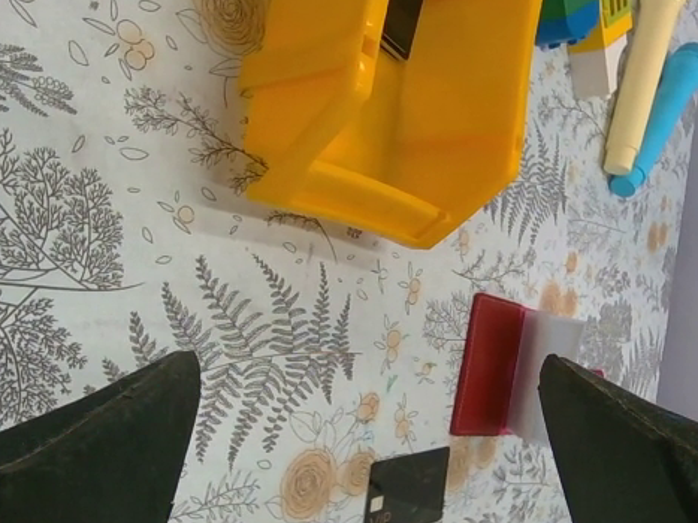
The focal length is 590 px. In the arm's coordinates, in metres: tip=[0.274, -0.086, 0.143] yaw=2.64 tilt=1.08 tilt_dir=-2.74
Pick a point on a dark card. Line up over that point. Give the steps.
Dark card: pixel (405, 489)
Where the gripper would land: (126, 317)
Gap right in the image ~ 0.182 m
Gap up in the image ~ -0.133 m
Image right, in the arm's axes = (cos(yaw), sin(yaw)) = (cos(2.64), sin(2.64)) = (-0.877, 0.481)
Image up, in the arm's axes = (-sin(yaw), cos(yaw)) = (-0.481, -0.877)
Move = gap right * image right + gap up * image up = 0.182 * (-0.877, 0.481) + (-0.133) * (-0.481, -0.877) = (-0.096, 0.204) m
New position = tip + move = (0.274, -0.086) + (-0.096, 0.204) = (0.178, 0.118) m
Distance to move = sqrt((-0.096)**2 + 0.204**2) = 0.225 m
Already lined up (within 0.02 m)? 0.225 >= 0.02, so no
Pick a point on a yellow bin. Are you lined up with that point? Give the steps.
Yellow bin: pixel (392, 148)
Where the gripper would land: (126, 317)
Gap right in the image ~ 0.155 m
Gap up in the image ~ 0.082 m
Image right, in the arm's axes = (cos(yaw), sin(yaw)) = (cos(2.64), sin(2.64)) = (-0.877, 0.481)
Image up, in the arm's axes = (-sin(yaw), cos(yaw)) = (-0.481, -0.877)
Move = gap right * image right + gap up * image up = 0.155 * (-0.877, 0.481) + 0.082 * (-0.481, -0.877) = (-0.175, 0.003) m
New position = tip + move = (0.274, -0.086) + (-0.175, 0.003) = (0.099, -0.083) m
Distance to move = sqrt((-0.175)**2 + 0.003**2) = 0.175 m
Lined up (within 0.02 m)? 0.175 >= 0.02, so no
